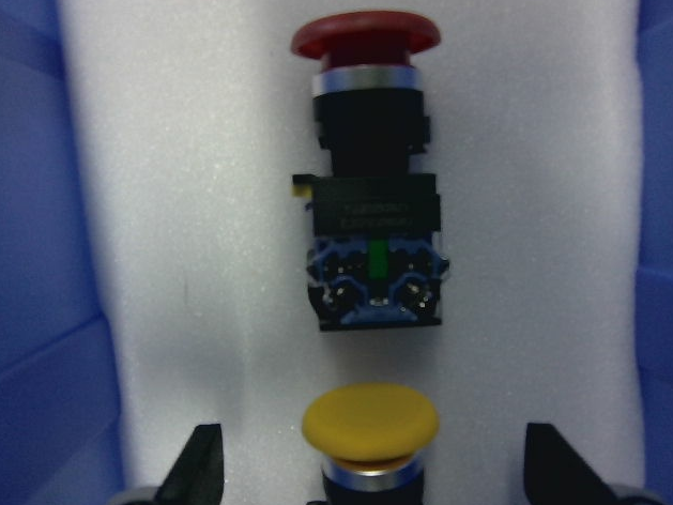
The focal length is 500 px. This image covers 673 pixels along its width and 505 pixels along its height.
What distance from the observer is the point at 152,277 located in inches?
6.09

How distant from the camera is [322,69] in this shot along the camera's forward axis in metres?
0.126

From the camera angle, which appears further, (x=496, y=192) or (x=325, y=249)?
(x=496, y=192)

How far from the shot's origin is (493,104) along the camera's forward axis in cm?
15.3

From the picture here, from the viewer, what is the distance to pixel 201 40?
148mm

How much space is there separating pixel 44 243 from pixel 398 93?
0.099m

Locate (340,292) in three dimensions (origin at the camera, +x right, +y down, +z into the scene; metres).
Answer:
(0.001, 0.010, 0.128)

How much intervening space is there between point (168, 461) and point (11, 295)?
0.076 metres

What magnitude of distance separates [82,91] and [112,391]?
0.301 ft

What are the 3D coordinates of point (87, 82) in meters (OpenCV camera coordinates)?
(-0.074, -0.050, 0.148)

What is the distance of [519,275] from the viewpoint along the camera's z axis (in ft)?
0.519

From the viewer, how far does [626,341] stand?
0.528 feet

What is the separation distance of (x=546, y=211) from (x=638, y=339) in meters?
0.052

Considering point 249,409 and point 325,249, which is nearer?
point 325,249

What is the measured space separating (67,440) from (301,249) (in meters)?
0.082

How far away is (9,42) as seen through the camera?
124mm

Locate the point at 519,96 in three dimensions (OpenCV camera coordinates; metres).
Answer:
(0.056, -0.048, 0.152)

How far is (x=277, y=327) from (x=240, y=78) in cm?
7.7

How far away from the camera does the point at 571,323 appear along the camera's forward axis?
0.525 feet

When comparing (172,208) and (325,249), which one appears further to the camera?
(172,208)

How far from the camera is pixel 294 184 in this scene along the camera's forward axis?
12.6 cm
